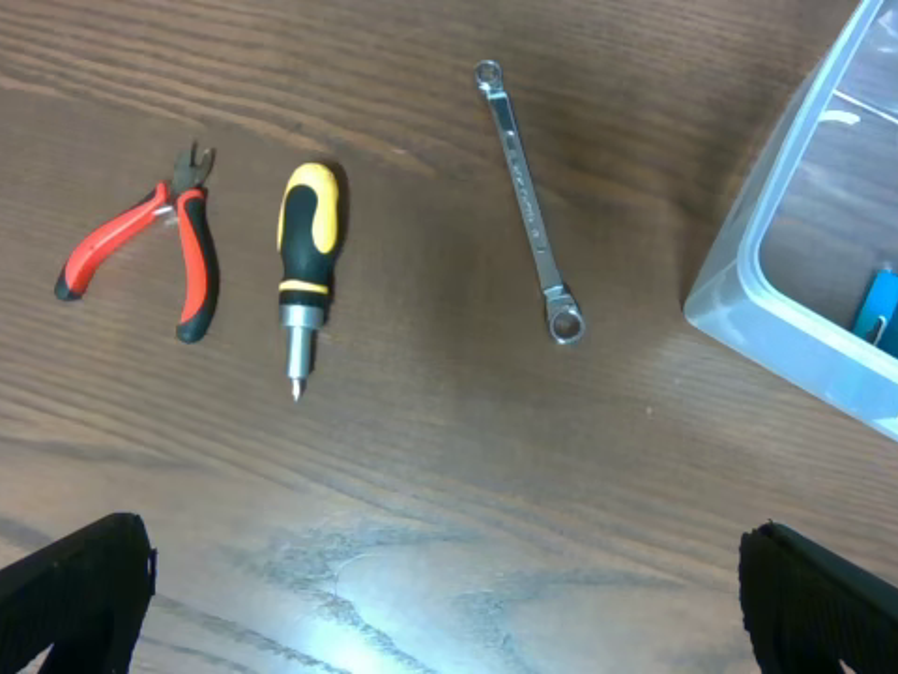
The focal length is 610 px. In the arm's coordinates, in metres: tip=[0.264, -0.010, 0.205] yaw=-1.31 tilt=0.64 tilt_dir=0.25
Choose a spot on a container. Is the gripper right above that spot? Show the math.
Container: at (895, 184)
Going straight down, the gripper lands at: (443, 484)
Gap right in the image ≈ 0.247 m
Gap up in the image ≈ 0.161 m
Image right, in the arm's axes = (cos(yaw), sin(yaw)) = (cos(-1.31), sin(-1.31)) = (0.258, -0.966)
Image up, in the arm's axes = (-sin(yaw), cos(yaw)) = (0.966, 0.258)
Move = gap right × image right + gap up × image up = 0.247 × (0.258, -0.966) + 0.161 × (0.966, 0.258) = (0.219, -0.197) m
Goal = tip + move = (0.264, -0.010) + (0.219, -0.197) = (0.483, -0.207) m
Length of the move = √(0.219² + (-0.197)²) = 0.295 m
Lined up (within 0.02 m)? 0.295 ≥ 0.02, so no
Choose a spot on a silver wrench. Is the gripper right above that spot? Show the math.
Silver wrench: at (565, 321)
Going straight down, the gripper lands at: (443, 484)
Gap right in the image ≈ 0.064 m
Gap up in the image ≈ 0.084 m
Image right, in the arm's axes = (cos(yaw), sin(yaw)) = (cos(-1.31), sin(-1.31)) = (0.258, -0.966)
Image up, in the arm's axes = (-sin(yaw), cos(yaw)) = (0.966, 0.258)
Move = gap right × image right + gap up × image up = 0.064 × (0.258, -0.966) + 0.084 × (0.966, 0.258) = (0.098, -0.040) m
Goal = tip + move = (0.264, -0.010) + (0.098, -0.040) = (0.362, -0.050) m
Length of the move = √(0.098² + (-0.040)²) = 0.106 m
Lined up (within 0.02 m)? 0.106 ≥ 0.02, so no
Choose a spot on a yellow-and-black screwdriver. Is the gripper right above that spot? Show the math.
Yellow-and-black screwdriver: at (307, 221)
Going straight down, the gripper lands at: (443, 484)
Gap right in the image ≈ -0.068 m
Gap up in the image ≈ 0.129 m
Image right, in the arm's axes = (cos(yaw), sin(yaw)) = (cos(-1.31), sin(-1.31)) = (0.258, -0.966)
Image up, in the arm's axes = (-sin(yaw), cos(yaw)) = (0.966, 0.258)
Move = gap right × image right + gap up × image up = -0.068 × (0.258, -0.966) + 0.129 × (0.966, 0.258) = (0.107, 0.099) m
Goal = tip + move = (0.264, -0.010) + (0.107, 0.099) = (0.371, 0.089) m
Length of the move = √(0.107² + 0.099²) = 0.146 m
Lined up (within 0.02 m)? 0.146 ≥ 0.02, so no
